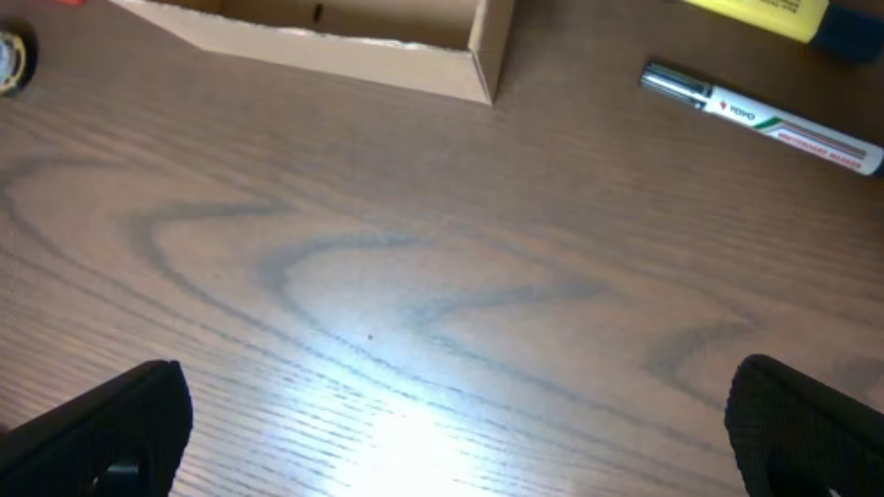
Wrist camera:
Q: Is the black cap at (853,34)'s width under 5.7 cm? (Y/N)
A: Y
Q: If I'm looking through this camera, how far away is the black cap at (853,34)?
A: 30.1 cm
